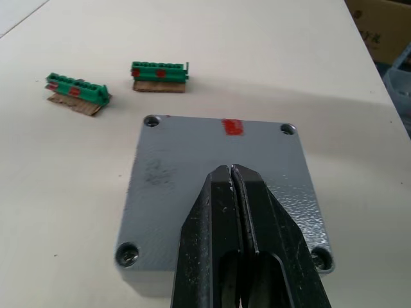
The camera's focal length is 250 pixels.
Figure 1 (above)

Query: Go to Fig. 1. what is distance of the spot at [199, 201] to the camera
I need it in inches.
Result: 3.3
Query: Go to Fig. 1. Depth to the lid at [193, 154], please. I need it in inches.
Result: 4.5
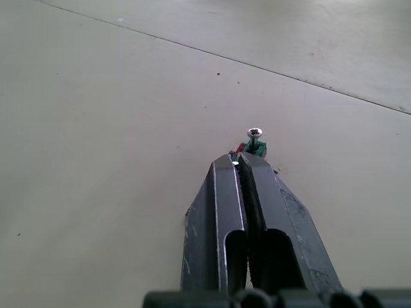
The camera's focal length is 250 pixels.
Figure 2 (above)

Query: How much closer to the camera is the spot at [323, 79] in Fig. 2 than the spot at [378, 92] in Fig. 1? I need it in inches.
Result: 4.0
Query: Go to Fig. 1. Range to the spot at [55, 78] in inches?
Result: 7.9
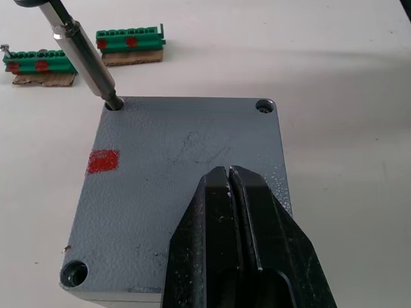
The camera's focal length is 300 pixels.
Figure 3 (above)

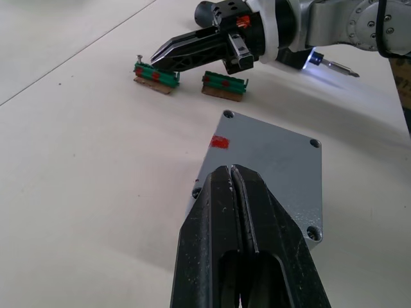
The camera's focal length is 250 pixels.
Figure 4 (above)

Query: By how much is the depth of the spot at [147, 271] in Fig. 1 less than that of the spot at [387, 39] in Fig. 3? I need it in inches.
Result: 6.2
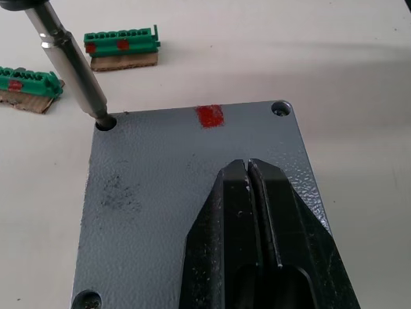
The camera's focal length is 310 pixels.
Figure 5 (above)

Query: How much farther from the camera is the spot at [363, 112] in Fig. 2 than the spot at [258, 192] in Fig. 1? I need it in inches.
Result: 2.1
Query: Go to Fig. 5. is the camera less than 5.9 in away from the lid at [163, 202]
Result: Yes
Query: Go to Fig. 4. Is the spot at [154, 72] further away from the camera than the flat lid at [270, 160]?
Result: Yes
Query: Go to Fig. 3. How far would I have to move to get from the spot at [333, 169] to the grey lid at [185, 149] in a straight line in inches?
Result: 4.1
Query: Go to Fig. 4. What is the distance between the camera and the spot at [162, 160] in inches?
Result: 8.3
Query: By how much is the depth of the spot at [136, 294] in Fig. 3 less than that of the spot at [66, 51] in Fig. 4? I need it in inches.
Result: 7.6
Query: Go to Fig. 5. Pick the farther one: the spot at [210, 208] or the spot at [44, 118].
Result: spot at [44, 118]
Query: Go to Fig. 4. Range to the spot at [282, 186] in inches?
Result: 5.6
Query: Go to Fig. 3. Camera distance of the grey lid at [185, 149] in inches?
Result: 4.5
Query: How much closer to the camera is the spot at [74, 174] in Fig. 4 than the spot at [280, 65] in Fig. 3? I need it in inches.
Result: 1.3
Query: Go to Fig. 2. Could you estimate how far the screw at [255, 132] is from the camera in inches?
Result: 3.8
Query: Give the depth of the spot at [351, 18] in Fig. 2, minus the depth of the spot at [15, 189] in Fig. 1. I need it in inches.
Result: 2.2
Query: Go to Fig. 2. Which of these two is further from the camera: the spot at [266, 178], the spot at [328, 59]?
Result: spot at [328, 59]
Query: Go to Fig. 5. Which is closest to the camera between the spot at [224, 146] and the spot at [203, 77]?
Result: spot at [224, 146]
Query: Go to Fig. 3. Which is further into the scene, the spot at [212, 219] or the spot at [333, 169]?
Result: spot at [333, 169]
